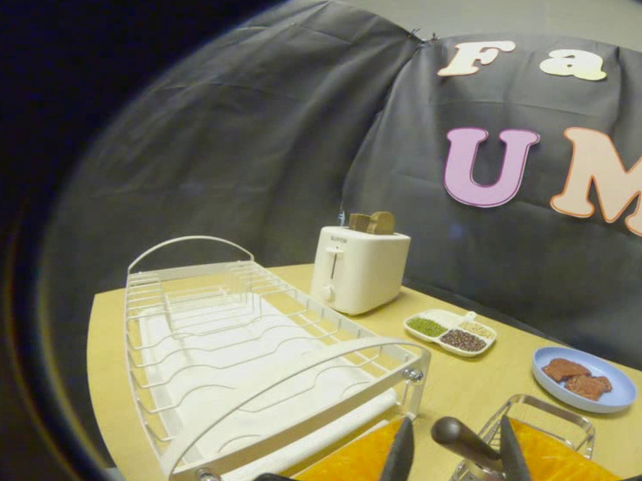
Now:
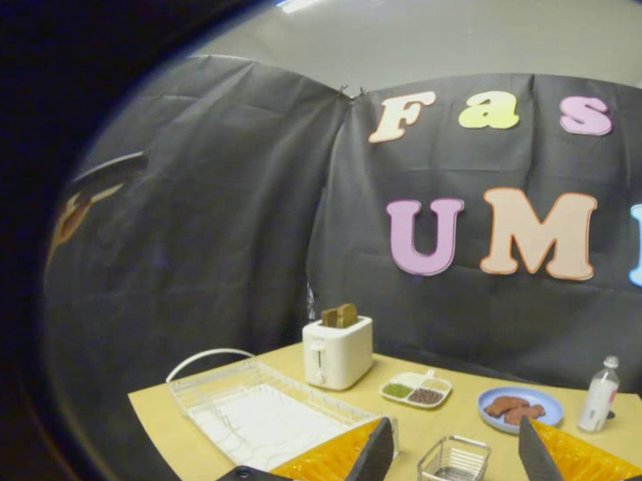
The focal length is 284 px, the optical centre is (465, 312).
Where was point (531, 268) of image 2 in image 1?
[608, 217]
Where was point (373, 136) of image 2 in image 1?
[442, 71]
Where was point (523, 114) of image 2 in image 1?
[610, 72]
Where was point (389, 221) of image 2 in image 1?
[448, 147]
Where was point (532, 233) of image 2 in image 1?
[614, 180]
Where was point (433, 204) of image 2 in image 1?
[503, 134]
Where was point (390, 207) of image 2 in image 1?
[451, 134]
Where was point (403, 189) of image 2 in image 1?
[469, 119]
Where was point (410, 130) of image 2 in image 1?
[484, 69]
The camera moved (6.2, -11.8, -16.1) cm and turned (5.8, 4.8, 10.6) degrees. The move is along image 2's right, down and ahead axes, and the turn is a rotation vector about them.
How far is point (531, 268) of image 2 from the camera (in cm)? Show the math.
In image 1: (608, 217)
Lens distortion: too large to triangulate
Depth by eye ≈ 85.1 cm
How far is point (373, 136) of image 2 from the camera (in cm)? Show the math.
In image 1: (442, 71)
Lens distortion: too large to triangulate
Depth by eye ≈ 93.6 cm
